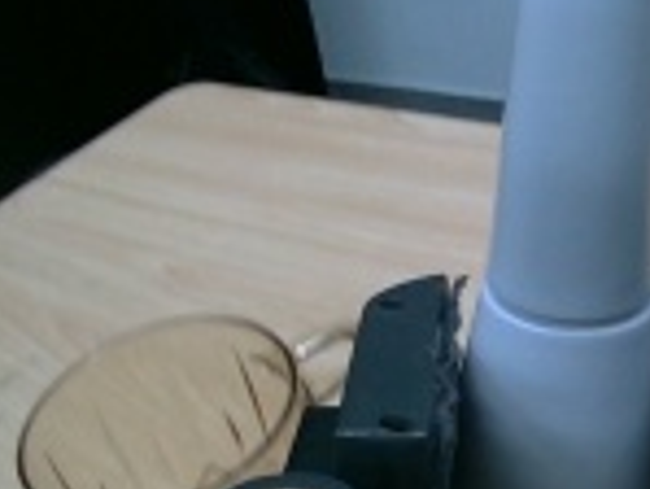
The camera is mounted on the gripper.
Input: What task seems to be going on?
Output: No clear task can be made out from this view.
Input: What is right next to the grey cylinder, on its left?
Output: a dark bracket-like part
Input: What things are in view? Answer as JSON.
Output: ["light wooden surface", "grey cylinder", "dark bracket-like part", "clear round object with a dark rim", "black area", "pale wall"]
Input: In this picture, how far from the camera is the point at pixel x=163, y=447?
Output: Around 29.8 centimeters
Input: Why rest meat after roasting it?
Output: Resting helps the meat keep its juices when it is cut.
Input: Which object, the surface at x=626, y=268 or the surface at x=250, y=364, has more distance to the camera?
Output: The surface at x=250, y=364
